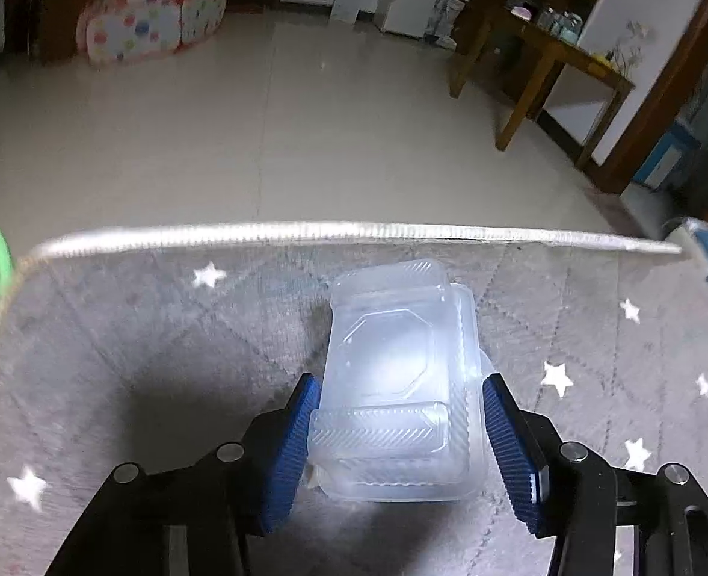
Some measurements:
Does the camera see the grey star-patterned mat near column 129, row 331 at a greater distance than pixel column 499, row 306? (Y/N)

N.

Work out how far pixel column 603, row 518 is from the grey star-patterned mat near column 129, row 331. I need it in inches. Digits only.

6.5

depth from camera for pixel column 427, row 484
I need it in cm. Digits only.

9.9

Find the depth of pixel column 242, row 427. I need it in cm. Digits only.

12.2

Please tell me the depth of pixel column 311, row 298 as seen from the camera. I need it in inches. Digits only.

6.5

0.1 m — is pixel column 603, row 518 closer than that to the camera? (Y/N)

Y.

